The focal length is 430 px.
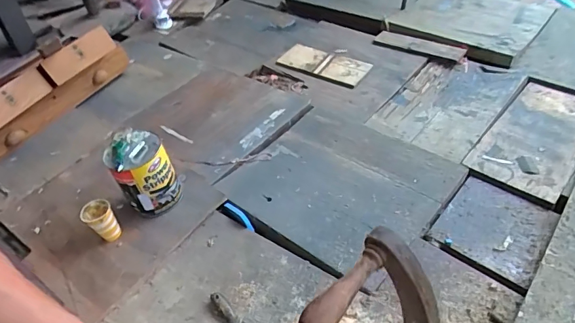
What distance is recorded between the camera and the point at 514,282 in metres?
1.092

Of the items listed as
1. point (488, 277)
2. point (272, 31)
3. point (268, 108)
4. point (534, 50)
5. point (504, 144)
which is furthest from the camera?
point (272, 31)

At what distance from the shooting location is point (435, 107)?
165.2 centimetres

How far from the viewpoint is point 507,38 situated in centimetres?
202.3

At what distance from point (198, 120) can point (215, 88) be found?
20.2 cm

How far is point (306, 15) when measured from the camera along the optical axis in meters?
2.220

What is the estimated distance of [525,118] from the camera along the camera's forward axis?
5.089ft

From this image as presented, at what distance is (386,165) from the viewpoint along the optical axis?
1406mm

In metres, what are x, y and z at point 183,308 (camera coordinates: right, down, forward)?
(-0.264, 0.375, 1.086)

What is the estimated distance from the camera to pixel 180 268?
3.865 feet

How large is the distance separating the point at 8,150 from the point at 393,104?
4.912 ft

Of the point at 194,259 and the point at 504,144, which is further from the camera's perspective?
the point at 504,144

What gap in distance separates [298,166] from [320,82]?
54.7cm

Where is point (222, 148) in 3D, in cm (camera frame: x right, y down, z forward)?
(-23.2, -4.5, 152.0)

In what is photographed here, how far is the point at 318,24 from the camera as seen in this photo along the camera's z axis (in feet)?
7.184

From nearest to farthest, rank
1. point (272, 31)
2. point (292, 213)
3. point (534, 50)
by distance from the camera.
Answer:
point (292, 213)
point (534, 50)
point (272, 31)

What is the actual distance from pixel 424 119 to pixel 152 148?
3.259ft

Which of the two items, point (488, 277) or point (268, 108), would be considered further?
point (268, 108)

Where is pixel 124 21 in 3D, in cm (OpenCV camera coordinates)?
(-95.9, -82.4, 250.5)

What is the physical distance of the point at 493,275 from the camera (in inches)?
43.19

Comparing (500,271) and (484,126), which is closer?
(500,271)

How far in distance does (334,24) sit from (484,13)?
2.459 ft

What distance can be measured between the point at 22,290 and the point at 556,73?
199.1 centimetres
